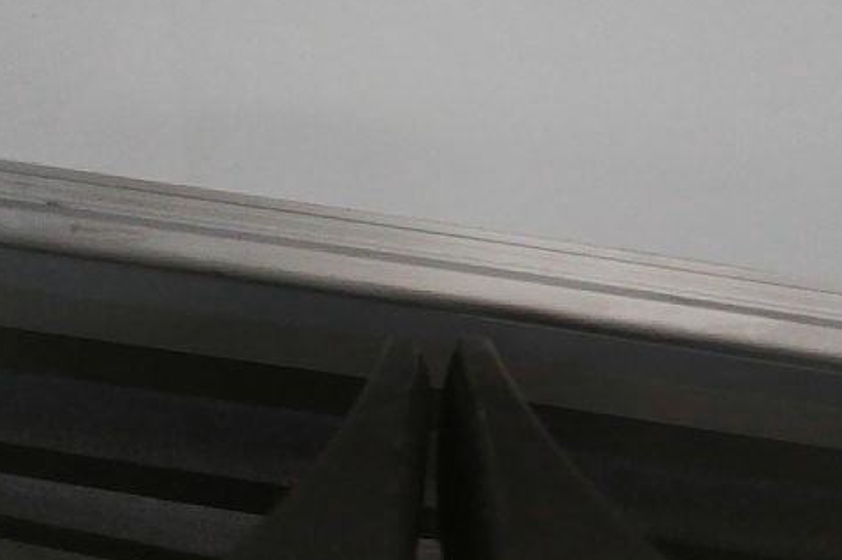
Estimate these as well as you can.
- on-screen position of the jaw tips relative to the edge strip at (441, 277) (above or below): Below.
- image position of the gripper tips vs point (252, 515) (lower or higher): Higher.
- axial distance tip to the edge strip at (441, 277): 93 millimetres.
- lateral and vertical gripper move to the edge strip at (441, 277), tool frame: Right by 2 millimetres and down by 32 millimetres.
